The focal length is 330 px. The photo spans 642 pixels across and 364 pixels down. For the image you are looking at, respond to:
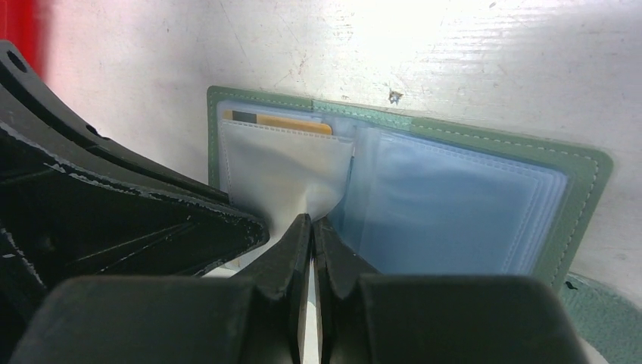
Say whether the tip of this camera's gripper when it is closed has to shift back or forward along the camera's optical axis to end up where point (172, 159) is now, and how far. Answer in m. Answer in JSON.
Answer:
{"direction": "forward", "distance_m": 0.052}

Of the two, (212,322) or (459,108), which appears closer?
(212,322)

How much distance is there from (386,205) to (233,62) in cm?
9.7

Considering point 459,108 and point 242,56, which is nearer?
point 459,108

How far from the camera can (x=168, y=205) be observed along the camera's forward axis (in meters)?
0.126

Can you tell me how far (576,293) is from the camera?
0.033 m

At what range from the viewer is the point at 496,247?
113 millimetres

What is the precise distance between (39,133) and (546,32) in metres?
0.153

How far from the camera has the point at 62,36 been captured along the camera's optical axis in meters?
0.222

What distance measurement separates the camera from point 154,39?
178 millimetres

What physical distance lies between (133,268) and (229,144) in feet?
0.222

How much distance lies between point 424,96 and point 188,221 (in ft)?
0.338

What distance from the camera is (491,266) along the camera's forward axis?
0.116 meters

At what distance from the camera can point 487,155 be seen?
108 millimetres

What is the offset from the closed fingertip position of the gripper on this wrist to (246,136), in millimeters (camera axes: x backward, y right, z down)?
(-4, -31, -39)

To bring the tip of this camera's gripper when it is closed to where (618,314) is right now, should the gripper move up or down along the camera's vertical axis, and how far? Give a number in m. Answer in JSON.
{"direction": "down", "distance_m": 0.024}

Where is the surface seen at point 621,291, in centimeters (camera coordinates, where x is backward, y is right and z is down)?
(-10.3, 9.6, 3.5)

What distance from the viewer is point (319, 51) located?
0.131 meters

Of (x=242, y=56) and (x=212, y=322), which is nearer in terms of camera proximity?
(x=212, y=322)

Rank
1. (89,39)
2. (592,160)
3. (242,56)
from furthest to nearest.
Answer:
(89,39), (242,56), (592,160)

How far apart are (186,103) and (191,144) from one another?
0.076 feet

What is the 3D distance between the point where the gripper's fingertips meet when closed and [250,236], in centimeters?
2.9

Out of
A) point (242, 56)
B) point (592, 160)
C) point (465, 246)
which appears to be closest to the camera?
point (592, 160)

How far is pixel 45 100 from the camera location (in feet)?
0.377

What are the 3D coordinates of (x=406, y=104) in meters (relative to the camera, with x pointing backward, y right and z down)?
(-0.120, 0.032, -0.028)

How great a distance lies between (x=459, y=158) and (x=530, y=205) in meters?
0.026

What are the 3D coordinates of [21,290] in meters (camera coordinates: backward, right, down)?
(-0.100, -0.092, 0.034)
